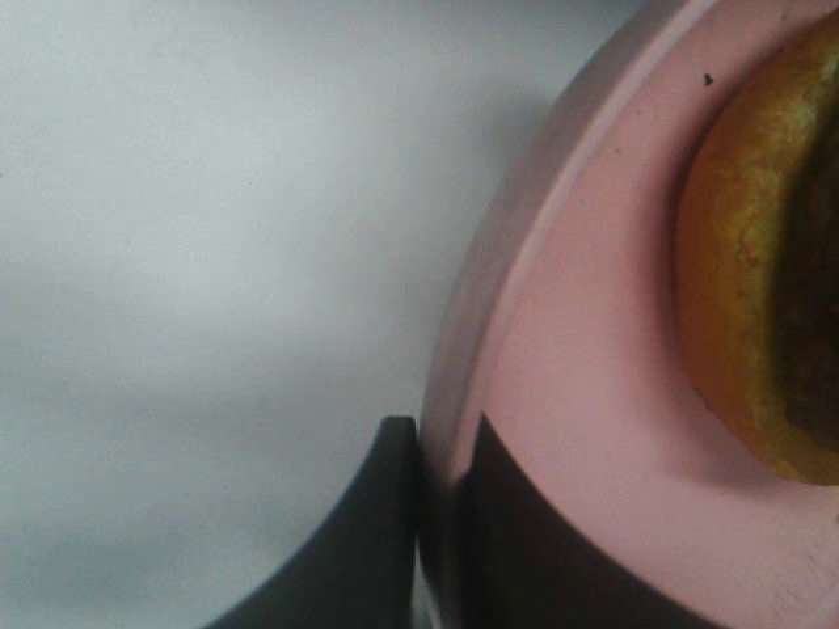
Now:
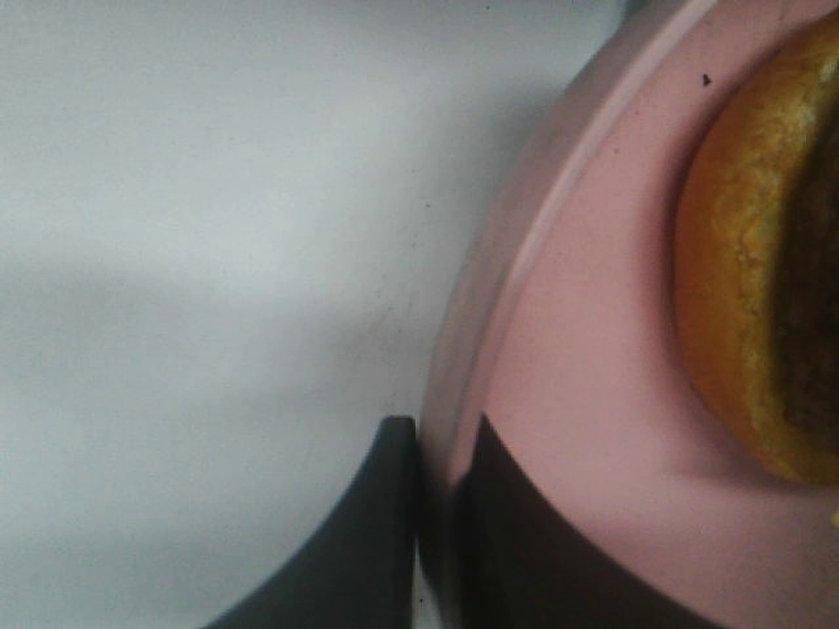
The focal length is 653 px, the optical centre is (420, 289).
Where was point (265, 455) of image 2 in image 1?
[428, 345]
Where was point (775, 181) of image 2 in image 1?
moved
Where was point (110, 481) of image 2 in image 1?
[329, 338]
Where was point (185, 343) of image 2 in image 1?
[395, 245]
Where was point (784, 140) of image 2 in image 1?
moved
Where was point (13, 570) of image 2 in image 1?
[256, 390]
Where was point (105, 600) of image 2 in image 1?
[306, 431]
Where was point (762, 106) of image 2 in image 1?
moved
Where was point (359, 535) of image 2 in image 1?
on the gripper
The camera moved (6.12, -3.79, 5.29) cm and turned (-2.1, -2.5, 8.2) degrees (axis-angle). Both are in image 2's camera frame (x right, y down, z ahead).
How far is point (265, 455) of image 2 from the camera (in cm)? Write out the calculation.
Same point in image 1: (428, 345)
Lens distortion: small
Corrected for the turn = (428, 345) rotated by (2.1, 2.5, -8.2) degrees = (463, 317)
Disparity in x = 463 - 265 = 198 px
Pixels from centre = 463 - 420 = 43 px
Depth = (focal length · move right - pixels from centre · move ahead) / disparity = (653 · 6.12 - 43 · 5.29) / 198 = (3996.36 - 227.47) / 198 = 3768.89 / 198 = 19.0 cm
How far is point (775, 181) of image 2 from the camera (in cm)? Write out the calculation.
Same point in image 1: it moved, so can't triangulate
Depth ≈ 11.3 cm
